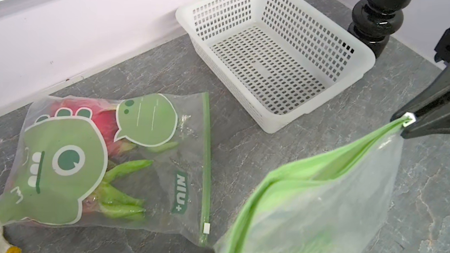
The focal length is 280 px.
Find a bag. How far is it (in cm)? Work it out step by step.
Position in the image: (113, 161)
Edges: (12, 168), (210, 168)
Size in pixels = 210 - 12 = 198 px
Actual size ≈ 30.1 cm
Distance from the camera = focal length × actual size / size in pixels = 280 × 30.1 / 198 = 42.6 cm
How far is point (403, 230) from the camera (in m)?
0.453
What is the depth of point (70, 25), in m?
0.605
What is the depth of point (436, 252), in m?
0.434
